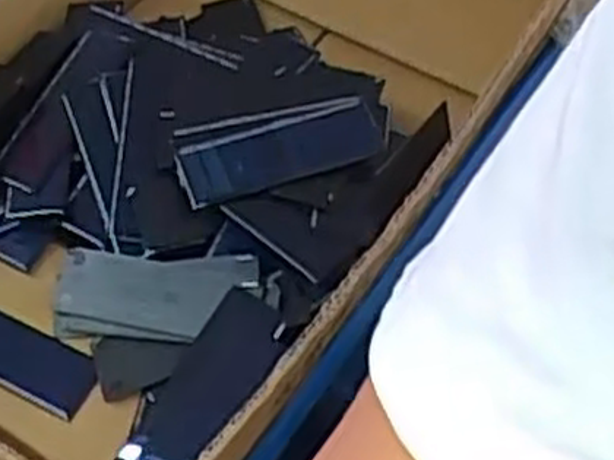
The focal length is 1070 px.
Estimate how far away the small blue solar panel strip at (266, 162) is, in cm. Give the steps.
Edges: (179, 182), (379, 125)
True size ≈ 9.3 cm
Size in pixels = √((379 − 179)² + (182 − 125)²) = 208 px
Depth = focal length × true size / size in pixels = 1070 × 9.3 / 208 = 47.8 cm
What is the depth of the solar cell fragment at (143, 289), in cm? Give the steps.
Edges: (58, 278), (258, 286)
True size ≈ 8.6 cm
Size in pixels = √((258 − 58)² + (286 − 278)²) = 200 px
Depth = focal length × true size / size in pixels = 1070 × 8.6 / 200 = 46.0 cm
